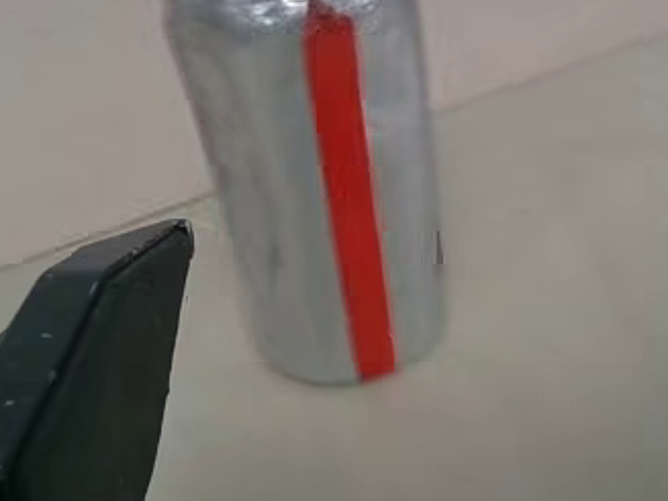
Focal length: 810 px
Need depth of the jar at 311,199 from the camera. -> 0.169 meters
What distance is the spot at 411,334 from the camera at? -> 0.196 meters
Guess how far the spot at 291,275 is from the lens. -> 0.182 meters
Estimate the distance that separates the jar at 311,199 and the spot at 542,385. -> 0.070 meters
Estimate the camera's range to the spot at 33,414. -> 0.064 meters
